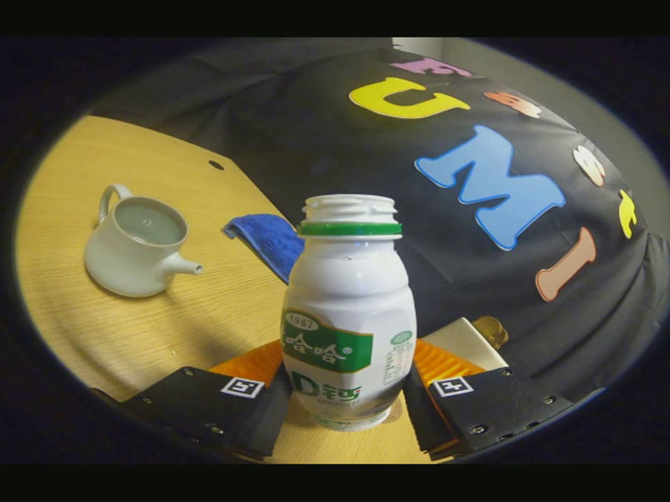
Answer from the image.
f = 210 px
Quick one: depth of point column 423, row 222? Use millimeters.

I'd estimate 464 mm.

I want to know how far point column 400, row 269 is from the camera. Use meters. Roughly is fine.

0.08 m, roughly.

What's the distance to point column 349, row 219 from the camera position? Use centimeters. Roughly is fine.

8 cm, roughly.

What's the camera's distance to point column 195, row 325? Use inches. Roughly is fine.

It's about 5 in away.

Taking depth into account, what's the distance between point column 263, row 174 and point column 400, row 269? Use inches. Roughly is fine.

It's about 23 in.

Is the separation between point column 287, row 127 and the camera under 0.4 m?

No.

